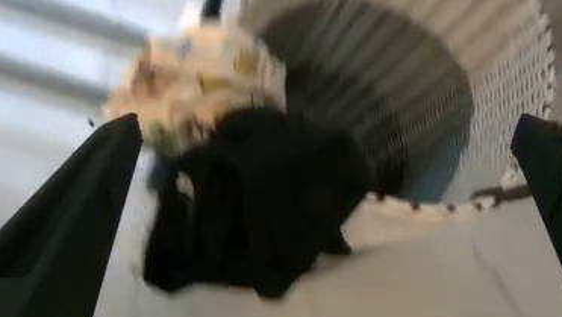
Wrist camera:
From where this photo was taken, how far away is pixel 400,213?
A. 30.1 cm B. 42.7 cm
B

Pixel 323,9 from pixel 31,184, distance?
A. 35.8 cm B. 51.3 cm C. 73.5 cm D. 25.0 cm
B

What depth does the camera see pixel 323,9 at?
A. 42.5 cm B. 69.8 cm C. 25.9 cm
B

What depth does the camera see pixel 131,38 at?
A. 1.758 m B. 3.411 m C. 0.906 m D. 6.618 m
C

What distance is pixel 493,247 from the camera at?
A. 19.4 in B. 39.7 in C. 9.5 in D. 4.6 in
B

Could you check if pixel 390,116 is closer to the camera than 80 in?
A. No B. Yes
B

